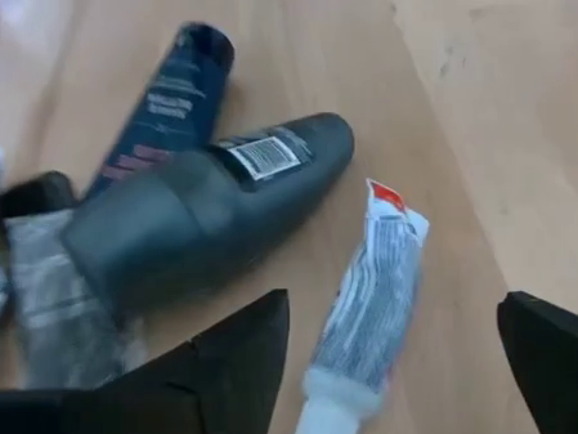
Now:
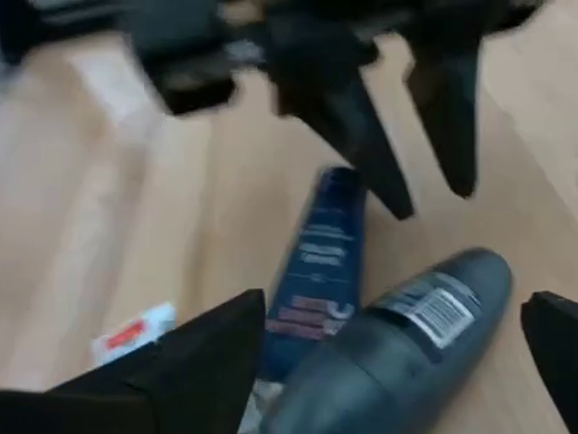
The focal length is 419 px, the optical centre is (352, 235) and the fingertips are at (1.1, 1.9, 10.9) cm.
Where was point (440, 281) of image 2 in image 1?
[276, 131]
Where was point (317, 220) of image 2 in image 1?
[169, 73]
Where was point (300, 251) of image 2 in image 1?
[148, 102]
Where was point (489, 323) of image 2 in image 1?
[324, 177]
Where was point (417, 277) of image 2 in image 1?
[260, 130]
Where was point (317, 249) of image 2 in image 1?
[165, 100]
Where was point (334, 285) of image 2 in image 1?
[177, 136]
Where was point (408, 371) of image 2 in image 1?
[216, 193]
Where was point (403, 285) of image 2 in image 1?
[242, 134]
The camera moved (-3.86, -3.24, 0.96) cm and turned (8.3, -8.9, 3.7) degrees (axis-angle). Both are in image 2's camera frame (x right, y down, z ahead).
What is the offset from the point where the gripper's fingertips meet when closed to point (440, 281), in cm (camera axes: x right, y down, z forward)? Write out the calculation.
In image 1: (276, 131)
Lens distortion: small
Without the rotation = (276, 131) rotated by (-8.3, 8.9, -3.7) degrees = (339, 198)
Shift in x = 339 − 440 = -101 px
Pixels from centre = 339 − 352 = -13 px
Depth = (focal length × move right − pixels from centre × move ahead) / shift = (419 × (-3.86) − (-13) × 0.96) / (-101) = (-1617.34 − (-12.48)) / (-101) = -1604.86 / (-101) = 15.9 cm
Right of the camera = (x − centre x) × depth / focal length = (440 − 352) × 15.9 / 419 = 3.3 cm
Down from the camera = (y − centre y) × depth / focal length = (281 − 235) × 15.9 / 419 = 1.7 cm
Offset = (right, down, depth) − fingertips = (3.3, 1.7, 15.9) − (1.1, 1.9, 10.9) = (2.2, -0.2, 5.0) cm
Between the fingers? no
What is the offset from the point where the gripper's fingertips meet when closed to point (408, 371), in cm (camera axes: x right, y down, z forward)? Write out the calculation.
In image 1: (216, 193)
Lens distortion: small
Without the rotation = (216, 193) rotated by (-8.3, 8.9, -3.7) degrees = (285, 261)
Shift in x = 285 − 408 = -123 px
Pixels from centre = 285 − 352 = -67 px
Depth = (focal length × move right − pixels from centre × move ahead) / shift = (419 × (-3.86) − (-67) × 0.96) / (-123) = (-1617.34 − (-64.32)) / (-123) = -1553.02 / (-123) = 12.6 cm
Right of the camera = (x − centre x) × depth / focal length = (408 − 352) × 12.6 / 419 = 1.7 cm
Down from the camera = (y − centre y) × depth / focal length = (371 − 235) × 12.6 / 419 = 4.1 cm
Offset = (right, down, depth) − fingertips = (1.7, 4.1, 12.6) − (1.1, 1.9, 10.9) = (0.6, 2.2, 1.7) cm
Between the fingers? no
